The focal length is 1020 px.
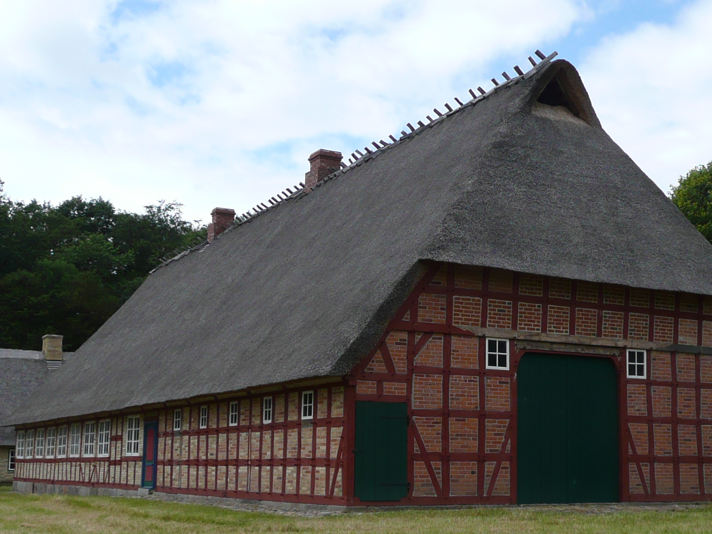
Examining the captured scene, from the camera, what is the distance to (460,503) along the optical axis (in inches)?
661

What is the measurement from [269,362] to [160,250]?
55.2 metres

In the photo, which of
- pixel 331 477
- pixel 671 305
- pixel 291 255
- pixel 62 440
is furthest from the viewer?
pixel 62 440

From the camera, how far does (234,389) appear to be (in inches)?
730

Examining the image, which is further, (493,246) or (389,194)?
(389,194)

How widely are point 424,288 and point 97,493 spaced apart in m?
14.8

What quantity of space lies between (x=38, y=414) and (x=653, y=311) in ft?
70.5

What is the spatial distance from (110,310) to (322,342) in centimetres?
4935

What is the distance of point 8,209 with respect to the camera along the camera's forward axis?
230ft

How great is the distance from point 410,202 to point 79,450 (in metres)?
15.2

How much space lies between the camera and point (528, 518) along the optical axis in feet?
48.7

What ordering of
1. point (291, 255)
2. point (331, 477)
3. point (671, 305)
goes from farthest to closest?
point (291, 255) > point (671, 305) > point (331, 477)

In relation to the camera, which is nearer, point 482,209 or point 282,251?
point 482,209

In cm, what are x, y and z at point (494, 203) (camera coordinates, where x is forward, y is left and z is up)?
(1837, -250, 114)

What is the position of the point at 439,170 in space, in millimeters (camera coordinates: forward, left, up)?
(20623, -1684, 1944)

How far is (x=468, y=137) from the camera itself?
21.2 meters

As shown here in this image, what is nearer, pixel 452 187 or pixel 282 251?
pixel 452 187

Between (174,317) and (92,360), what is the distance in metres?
6.11

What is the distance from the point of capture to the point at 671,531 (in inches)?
494

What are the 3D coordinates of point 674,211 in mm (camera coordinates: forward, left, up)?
(21467, -6771, 1175)

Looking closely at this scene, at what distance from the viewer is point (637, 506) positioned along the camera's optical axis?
18013 mm

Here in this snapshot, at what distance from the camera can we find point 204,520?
51.7ft

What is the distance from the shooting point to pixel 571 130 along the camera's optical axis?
21.7 meters
